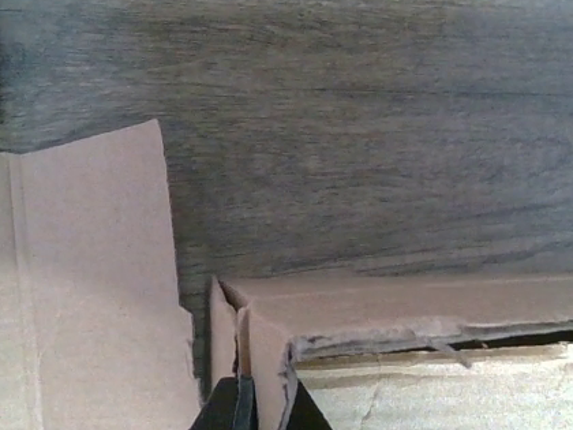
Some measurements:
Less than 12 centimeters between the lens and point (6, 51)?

no

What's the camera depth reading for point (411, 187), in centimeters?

21.5

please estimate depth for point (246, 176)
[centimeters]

20.1

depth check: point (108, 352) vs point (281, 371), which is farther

point (108, 352)

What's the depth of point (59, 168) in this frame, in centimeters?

17.6

